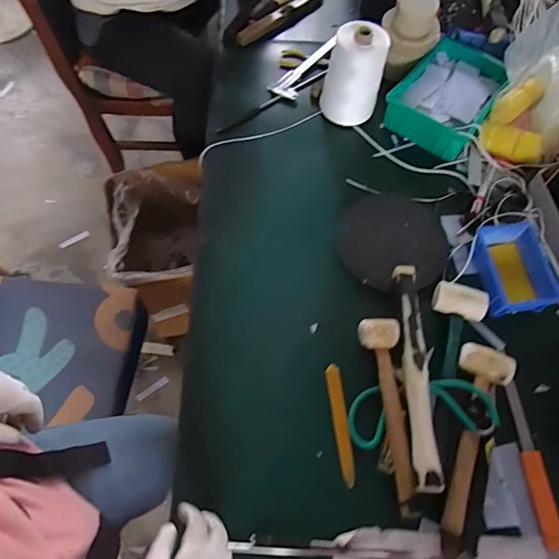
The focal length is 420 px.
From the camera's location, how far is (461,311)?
65.5cm

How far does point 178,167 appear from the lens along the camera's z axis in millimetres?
1180

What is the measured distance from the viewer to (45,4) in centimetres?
107.9

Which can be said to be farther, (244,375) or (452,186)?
(452,186)

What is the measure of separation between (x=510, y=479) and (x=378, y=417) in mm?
201

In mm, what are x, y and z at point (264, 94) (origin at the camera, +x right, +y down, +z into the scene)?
(-30, -387, 870)

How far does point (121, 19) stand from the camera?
1049mm

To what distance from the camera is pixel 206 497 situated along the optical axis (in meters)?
0.545

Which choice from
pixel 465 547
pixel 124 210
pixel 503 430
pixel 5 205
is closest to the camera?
pixel 465 547

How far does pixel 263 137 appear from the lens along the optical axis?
838 mm

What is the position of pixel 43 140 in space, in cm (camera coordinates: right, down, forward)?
(-98.7, -58.2, 173.6)

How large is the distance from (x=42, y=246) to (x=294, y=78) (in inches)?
44.08

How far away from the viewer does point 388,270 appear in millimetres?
687

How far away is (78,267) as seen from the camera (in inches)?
61.24

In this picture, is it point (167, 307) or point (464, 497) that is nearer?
point (464, 497)

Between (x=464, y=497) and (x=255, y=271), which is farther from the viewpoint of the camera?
(x=255, y=271)

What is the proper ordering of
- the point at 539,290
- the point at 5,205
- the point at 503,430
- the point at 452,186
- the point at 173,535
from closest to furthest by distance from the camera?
the point at 173,535
the point at 503,430
the point at 539,290
the point at 452,186
the point at 5,205

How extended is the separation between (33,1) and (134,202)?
1.699ft

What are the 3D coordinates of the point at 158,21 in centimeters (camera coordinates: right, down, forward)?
(-31.1, -66.0, 106.6)

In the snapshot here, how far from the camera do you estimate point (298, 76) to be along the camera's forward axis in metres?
0.885

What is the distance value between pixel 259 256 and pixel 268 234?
4.8cm

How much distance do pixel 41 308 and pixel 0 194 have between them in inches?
37.21

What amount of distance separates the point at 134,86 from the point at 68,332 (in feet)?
2.432
